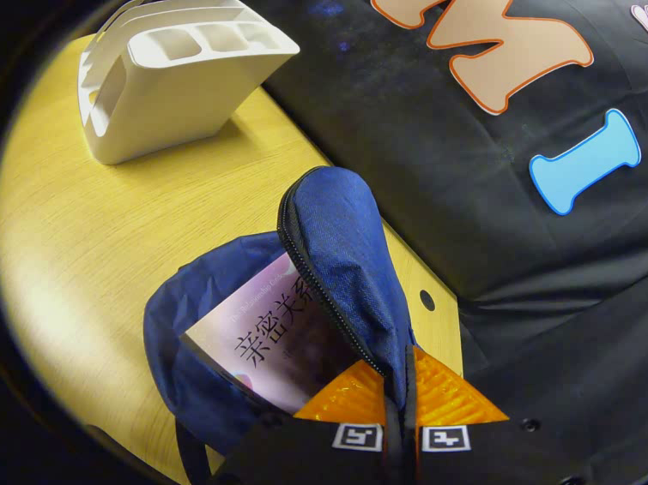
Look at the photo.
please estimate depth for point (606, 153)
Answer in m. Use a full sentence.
From the lens, point (606, 153) is about 0.29 meters away.
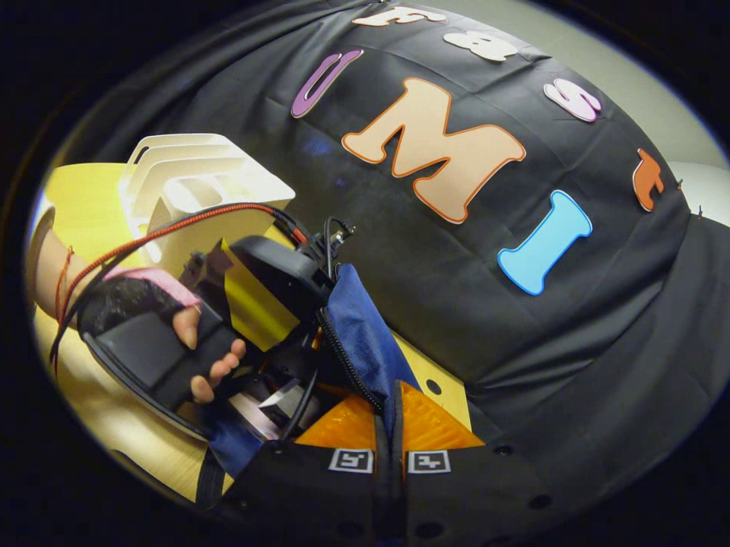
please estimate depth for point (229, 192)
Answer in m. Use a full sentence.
From the lens, point (229, 192) is about 0.34 meters away.
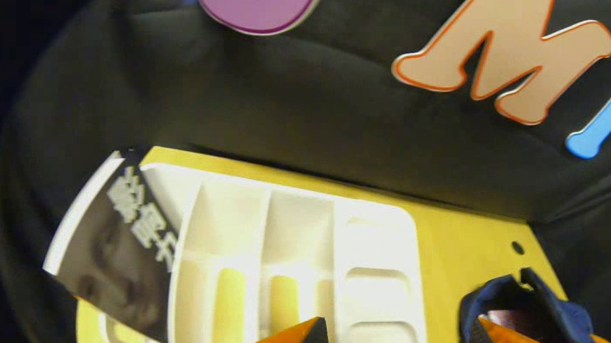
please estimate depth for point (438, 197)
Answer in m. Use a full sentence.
From the lens, point (438, 197) is about 0.59 meters away.
